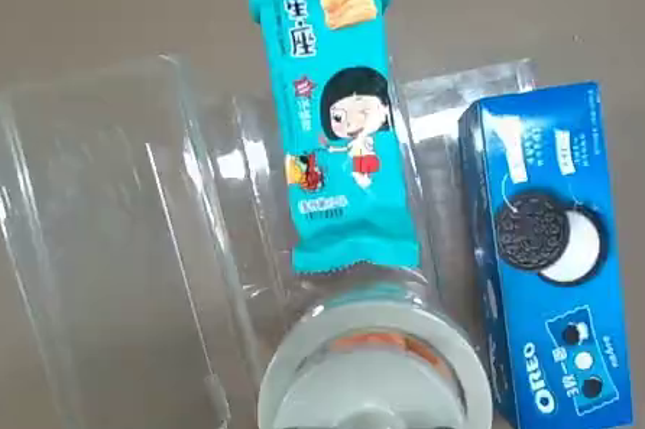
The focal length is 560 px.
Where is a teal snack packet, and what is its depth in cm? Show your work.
Position in the image: (320, 15)
Endpoints: (279, 125), (392, 112)
Apparent size = sqrt((392 - 279)^2 + (125 - 112)^2) = 114 px
Actual size: about 4.5 cm
Distance = focal length * actual size / apparent size = 560 * 4.5 / 114 = 22.1 cm
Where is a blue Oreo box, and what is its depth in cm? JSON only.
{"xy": [532, 146], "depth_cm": 27.0}
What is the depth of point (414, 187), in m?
0.35
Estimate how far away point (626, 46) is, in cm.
35.1
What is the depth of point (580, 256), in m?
0.28
